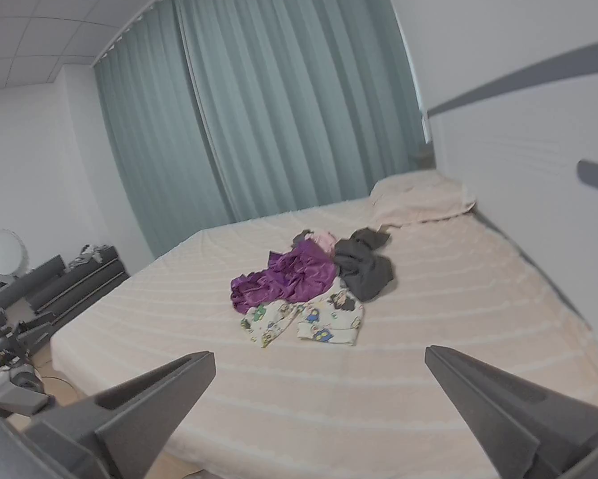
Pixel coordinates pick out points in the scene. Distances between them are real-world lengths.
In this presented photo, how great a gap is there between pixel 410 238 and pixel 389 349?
487mm

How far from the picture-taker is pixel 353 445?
10.14 inches

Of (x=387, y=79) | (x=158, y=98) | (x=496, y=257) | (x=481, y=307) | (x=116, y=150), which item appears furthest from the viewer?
(x=116, y=150)

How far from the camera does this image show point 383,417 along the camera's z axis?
11.08 inches

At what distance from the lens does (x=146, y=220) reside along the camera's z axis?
2.633 m

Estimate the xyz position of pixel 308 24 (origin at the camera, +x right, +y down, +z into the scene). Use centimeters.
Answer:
(5.0, -160.8, 134.5)

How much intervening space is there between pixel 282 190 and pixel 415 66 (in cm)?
138.6

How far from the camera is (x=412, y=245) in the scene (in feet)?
2.394

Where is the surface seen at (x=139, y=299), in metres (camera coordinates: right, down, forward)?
(-0.773, 0.287, 0.981)

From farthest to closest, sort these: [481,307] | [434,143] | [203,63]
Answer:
[203,63], [434,143], [481,307]

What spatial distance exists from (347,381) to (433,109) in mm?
1339

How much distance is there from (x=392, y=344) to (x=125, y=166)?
3.287 meters

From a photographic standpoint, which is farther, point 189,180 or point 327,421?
point 189,180

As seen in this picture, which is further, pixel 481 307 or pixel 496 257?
pixel 496 257

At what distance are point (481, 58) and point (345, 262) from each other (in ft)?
2.385

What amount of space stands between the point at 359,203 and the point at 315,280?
88.3cm

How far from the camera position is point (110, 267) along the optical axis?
7.581ft

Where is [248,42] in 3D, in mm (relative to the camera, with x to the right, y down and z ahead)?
(-436, -1594, 1510)

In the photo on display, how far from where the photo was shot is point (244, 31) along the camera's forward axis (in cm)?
147.6

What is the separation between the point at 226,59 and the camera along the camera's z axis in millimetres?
1613

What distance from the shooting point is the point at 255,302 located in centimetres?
62.0

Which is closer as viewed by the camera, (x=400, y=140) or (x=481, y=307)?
(x=481, y=307)

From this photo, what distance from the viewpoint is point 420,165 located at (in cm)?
142.4
